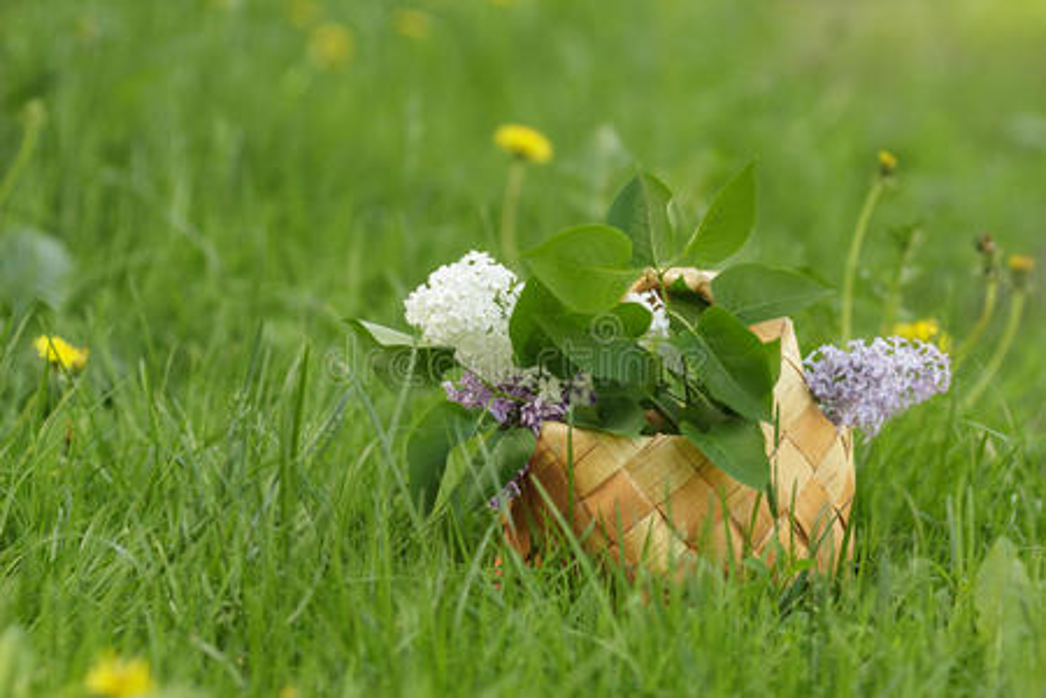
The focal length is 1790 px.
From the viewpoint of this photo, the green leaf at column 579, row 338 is 104.3 cm away.
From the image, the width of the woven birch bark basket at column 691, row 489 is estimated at 20.0 cm.
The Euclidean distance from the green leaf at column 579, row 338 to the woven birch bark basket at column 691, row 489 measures 11.0 cm.
